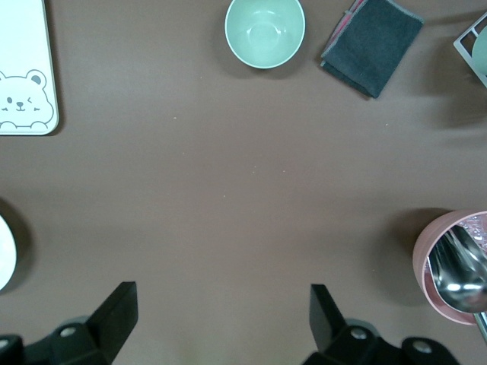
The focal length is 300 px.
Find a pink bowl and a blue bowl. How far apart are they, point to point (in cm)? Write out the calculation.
Pink bowl: pixel (437, 228), depth: about 47.7 cm
Blue bowl: pixel (264, 30), depth: about 48.5 cm
Offset in the image plane: about 43.3 cm
Depth offset = 48.5 - 47.7 = 0.8 cm
Distance = sqrt(offset in the image plane^2 + depth offset^2) = sqrt(43.3^2 + 0.8^2) = 43.3 cm
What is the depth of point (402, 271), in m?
0.570
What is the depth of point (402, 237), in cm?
55.7
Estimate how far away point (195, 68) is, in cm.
50.7
